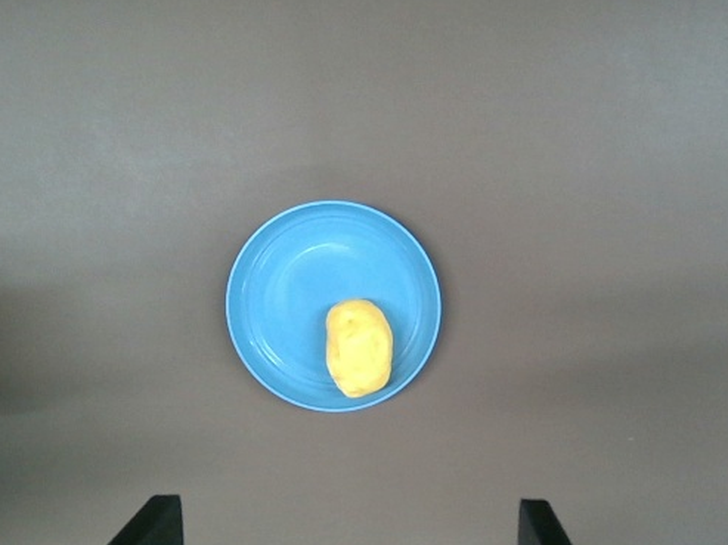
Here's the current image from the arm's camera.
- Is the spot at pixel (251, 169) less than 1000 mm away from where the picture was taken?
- Yes.
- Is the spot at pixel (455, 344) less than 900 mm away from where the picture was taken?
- Yes.
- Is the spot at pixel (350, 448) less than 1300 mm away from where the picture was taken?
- Yes.
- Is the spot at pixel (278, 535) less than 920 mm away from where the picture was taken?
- Yes.
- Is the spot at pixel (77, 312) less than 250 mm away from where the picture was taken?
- No.
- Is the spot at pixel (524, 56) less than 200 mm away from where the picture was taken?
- No.
